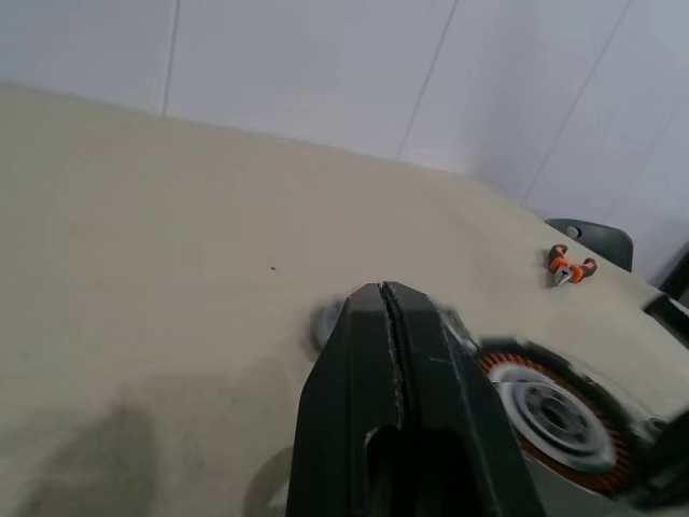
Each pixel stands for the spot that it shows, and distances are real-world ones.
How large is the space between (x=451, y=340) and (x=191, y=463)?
0.391 feet

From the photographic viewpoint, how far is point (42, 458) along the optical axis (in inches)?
5.29

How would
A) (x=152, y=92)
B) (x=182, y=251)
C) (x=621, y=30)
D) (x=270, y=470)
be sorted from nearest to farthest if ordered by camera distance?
(x=270, y=470) < (x=182, y=251) < (x=152, y=92) < (x=621, y=30)

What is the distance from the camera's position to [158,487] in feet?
0.452

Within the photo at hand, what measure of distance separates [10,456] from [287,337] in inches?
4.86

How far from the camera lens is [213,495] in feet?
0.459

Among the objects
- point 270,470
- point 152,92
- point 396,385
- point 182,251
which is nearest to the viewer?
point 396,385

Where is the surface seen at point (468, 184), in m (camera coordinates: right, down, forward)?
(0.233, -0.136, 0.785)

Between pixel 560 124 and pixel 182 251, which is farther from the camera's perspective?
pixel 560 124

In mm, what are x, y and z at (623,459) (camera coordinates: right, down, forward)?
(114, 82, 169)

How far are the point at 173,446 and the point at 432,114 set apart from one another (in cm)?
71.6

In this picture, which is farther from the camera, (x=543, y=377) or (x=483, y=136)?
(x=483, y=136)

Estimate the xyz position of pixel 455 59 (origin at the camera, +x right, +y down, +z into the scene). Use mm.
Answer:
(191, -337, 713)

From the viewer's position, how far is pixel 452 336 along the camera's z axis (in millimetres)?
75

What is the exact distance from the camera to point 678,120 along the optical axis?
3.342ft

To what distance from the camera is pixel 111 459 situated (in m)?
0.142

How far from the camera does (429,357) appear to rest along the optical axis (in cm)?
6.6

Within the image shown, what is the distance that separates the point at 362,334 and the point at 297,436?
2.0 cm

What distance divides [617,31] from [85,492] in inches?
42.10

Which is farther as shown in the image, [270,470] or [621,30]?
[621,30]

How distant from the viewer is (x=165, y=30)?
19.77 inches

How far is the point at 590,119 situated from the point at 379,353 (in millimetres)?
1050

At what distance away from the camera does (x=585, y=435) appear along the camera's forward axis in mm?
168
